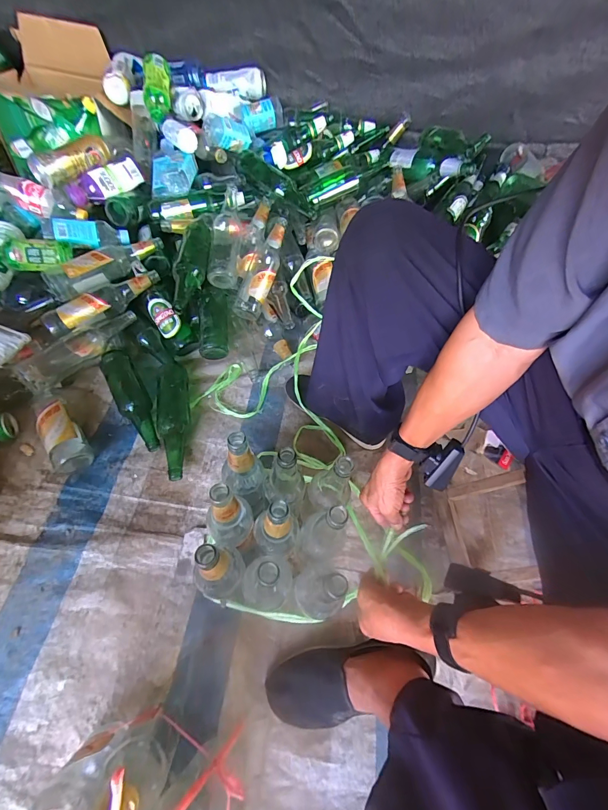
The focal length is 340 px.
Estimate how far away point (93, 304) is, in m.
0.76
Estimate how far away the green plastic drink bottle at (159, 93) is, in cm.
85.6
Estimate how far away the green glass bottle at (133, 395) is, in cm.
74.6
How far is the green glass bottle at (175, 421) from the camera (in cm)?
72.6
